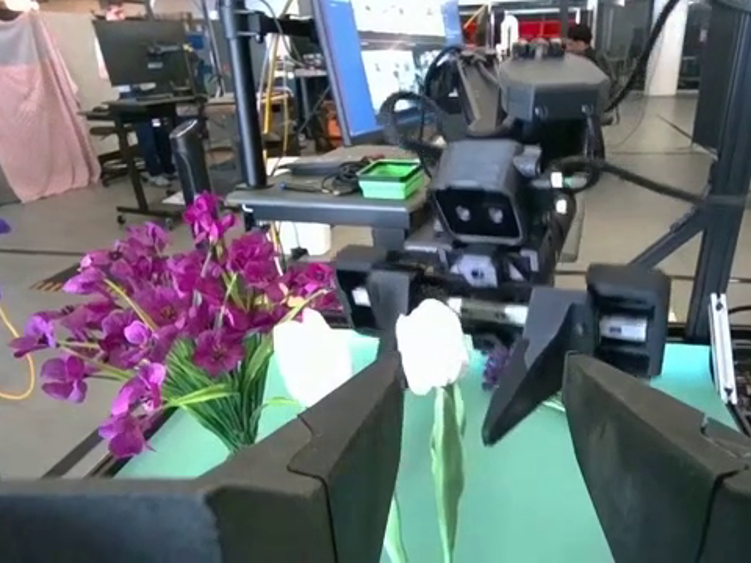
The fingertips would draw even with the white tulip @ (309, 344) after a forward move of 11.2 centimeters.
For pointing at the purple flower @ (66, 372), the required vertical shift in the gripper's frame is down.
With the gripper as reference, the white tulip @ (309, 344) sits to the left.
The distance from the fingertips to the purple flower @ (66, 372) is 31.1 centimeters.
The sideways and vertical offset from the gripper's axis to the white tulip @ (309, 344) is 7.1 centimeters left and 4.9 centimeters down.
